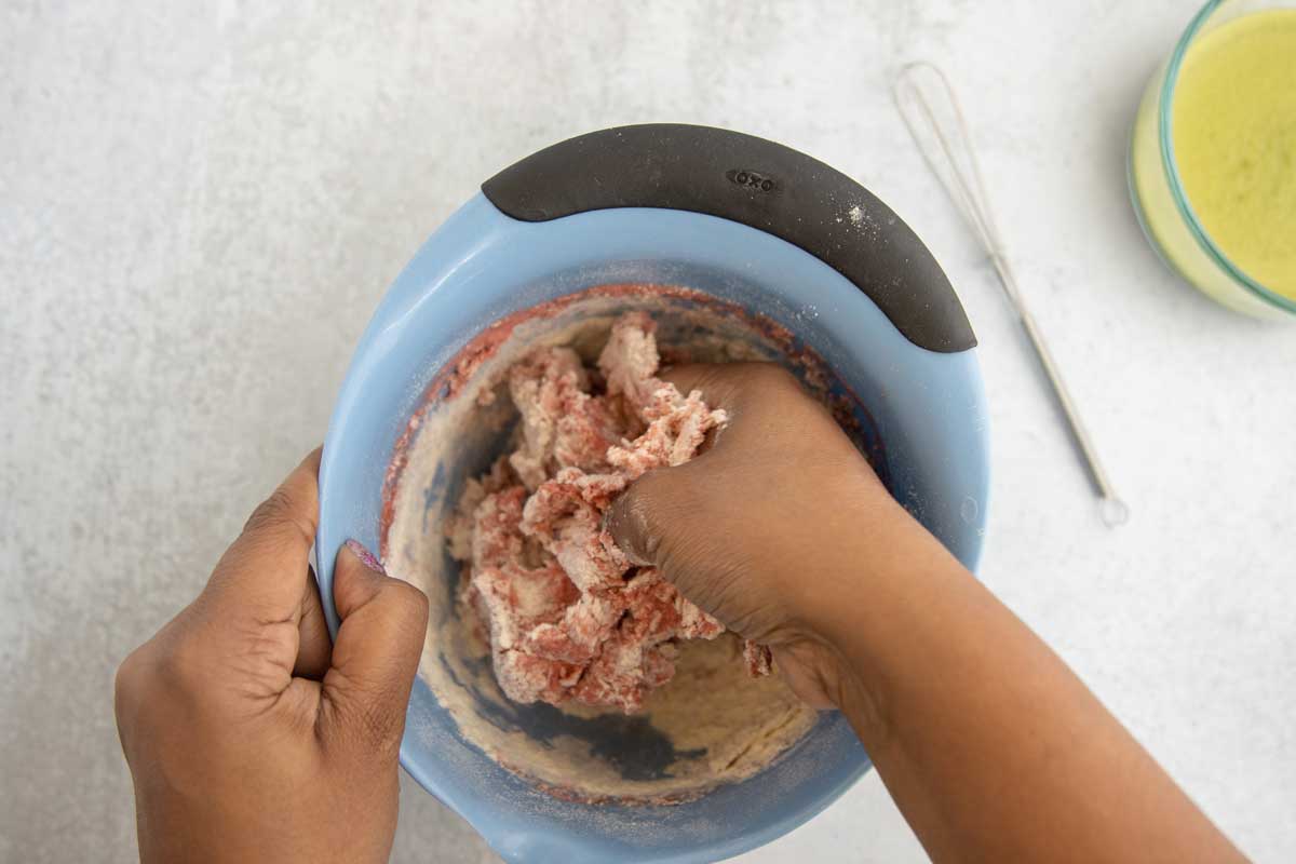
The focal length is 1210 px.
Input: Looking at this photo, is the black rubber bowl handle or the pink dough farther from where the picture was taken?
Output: pink dough
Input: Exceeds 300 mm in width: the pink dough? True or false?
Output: False.
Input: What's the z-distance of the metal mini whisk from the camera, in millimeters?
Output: 523
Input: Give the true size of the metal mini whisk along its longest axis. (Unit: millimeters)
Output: 217
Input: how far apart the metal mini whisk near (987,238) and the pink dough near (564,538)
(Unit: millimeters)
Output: 226
